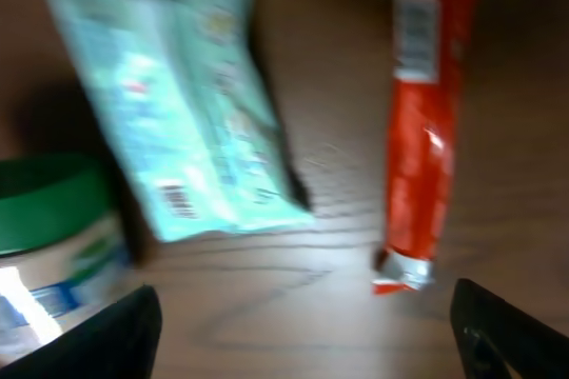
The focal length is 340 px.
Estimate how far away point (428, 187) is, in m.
0.155
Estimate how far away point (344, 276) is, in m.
0.197
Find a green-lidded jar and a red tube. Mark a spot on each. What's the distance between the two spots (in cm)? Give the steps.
Green-lidded jar: at (28, 242), depth ~ 13.4 cm
Red tube: at (420, 137), depth ~ 14.9 cm
Offset in the image plane ~ 16.6 cm
Depth offset = 14.9 - 13.4 = 1.5 cm
Distance = sqrt(offset in the image plane**2 + depth offset**2) = sqrt(16.6**2 + 1.5**2) = 16.7 cm
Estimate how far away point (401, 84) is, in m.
0.143
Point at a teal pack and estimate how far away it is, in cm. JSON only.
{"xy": [187, 137], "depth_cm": 14.5}
